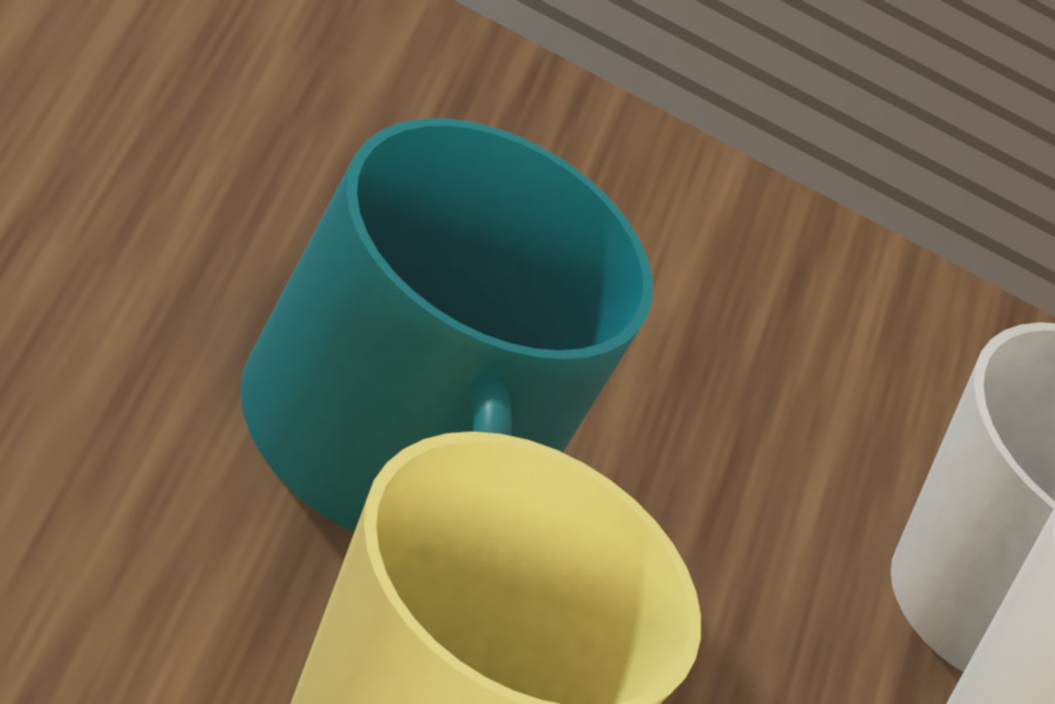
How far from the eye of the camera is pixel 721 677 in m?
0.983

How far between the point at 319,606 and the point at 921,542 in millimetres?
190

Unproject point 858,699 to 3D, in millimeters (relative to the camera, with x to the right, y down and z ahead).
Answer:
(94, 98, 1001)

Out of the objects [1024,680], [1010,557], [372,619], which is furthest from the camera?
[1010,557]

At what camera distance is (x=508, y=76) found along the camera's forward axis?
3.738 ft

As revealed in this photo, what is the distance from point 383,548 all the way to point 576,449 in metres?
0.178

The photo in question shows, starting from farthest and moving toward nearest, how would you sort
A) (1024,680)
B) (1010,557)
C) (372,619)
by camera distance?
(1010,557) > (1024,680) > (372,619)

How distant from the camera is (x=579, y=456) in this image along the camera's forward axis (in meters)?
1.024

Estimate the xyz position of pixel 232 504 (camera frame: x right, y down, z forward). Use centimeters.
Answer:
(-7.9, 4.1, 95.1)

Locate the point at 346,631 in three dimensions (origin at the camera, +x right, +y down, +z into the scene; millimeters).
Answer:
(-42, 65, 819)

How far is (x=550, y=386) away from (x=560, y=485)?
0.074 m

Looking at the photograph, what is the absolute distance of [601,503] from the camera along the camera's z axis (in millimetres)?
859

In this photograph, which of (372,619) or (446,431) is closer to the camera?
(372,619)

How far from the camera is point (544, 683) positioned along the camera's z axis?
88.0cm

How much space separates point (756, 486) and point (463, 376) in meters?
0.155

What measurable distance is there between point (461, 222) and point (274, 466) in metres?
0.091

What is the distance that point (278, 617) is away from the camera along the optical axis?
92.8 centimetres

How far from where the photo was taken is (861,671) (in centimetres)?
100.9

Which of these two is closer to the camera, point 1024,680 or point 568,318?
point 1024,680

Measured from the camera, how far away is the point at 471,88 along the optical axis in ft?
3.696

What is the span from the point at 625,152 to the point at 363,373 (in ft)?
0.750

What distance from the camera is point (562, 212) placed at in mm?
987
